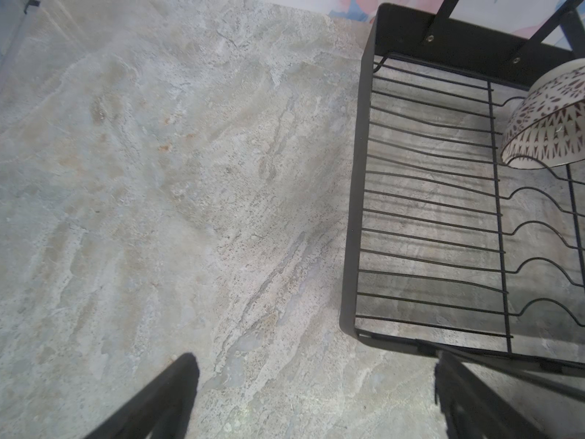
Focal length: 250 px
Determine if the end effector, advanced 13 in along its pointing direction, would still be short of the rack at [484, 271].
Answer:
no
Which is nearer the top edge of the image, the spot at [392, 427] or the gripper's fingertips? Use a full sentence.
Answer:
The gripper's fingertips are nearer the top of the image than the spot at [392, 427].
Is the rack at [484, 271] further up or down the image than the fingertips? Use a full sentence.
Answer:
The rack at [484, 271] is further up in the image.
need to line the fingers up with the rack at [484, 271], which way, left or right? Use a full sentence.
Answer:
To grasp the rack at [484, 271], the jaws have to slide right.
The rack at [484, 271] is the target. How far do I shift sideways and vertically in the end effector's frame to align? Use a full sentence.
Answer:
The sideways and vertical offset from the gripper's axis to the rack at [484, 271] is 6.7 in to the right and 2.6 in down.
